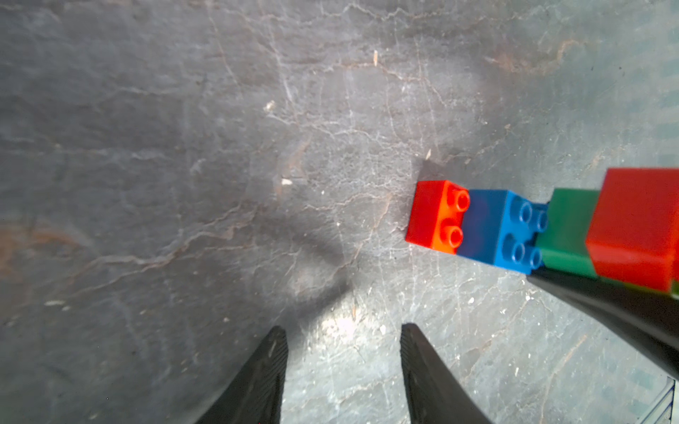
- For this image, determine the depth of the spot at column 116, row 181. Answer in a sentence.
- The camera sees the spot at column 116, row 181 at a depth of 7.3cm.
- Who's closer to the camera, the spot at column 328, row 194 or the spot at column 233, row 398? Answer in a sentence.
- The spot at column 328, row 194 and the spot at column 233, row 398 differ in depth, and the closer of them is the spot at column 233, row 398.
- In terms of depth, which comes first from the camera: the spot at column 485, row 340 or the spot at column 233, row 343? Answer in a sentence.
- Between the spot at column 485, row 340 and the spot at column 233, row 343, the one closer to the camera is the spot at column 233, row 343.
